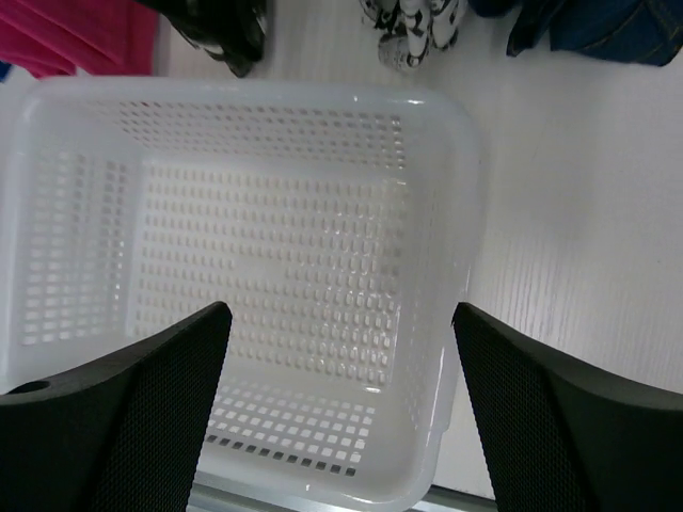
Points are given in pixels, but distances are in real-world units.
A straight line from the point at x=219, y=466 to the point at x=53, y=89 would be 0.302 m long.
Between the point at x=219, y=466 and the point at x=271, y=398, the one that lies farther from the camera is the point at x=271, y=398.
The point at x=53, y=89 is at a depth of 0.310 m.
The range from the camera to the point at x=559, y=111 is 0.326 m.
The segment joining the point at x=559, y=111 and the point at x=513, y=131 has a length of 0.037 m.
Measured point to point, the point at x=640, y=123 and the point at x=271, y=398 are 0.369 m apart.
